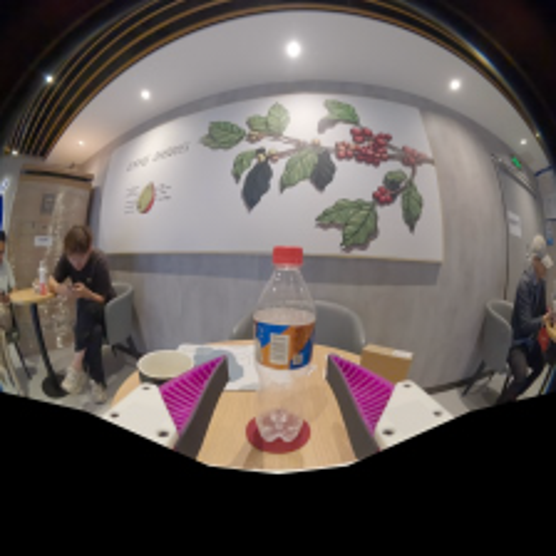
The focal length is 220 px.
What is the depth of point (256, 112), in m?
1.228
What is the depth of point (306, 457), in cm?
19.8
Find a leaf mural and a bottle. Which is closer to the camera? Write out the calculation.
Leaf mural: at (301, 165), depth: about 122.1 cm
Bottle: at (284, 313), depth: about 19.3 cm
Comparison: 19.3 < 122.1
Closer to the camera: bottle
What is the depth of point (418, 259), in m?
1.157
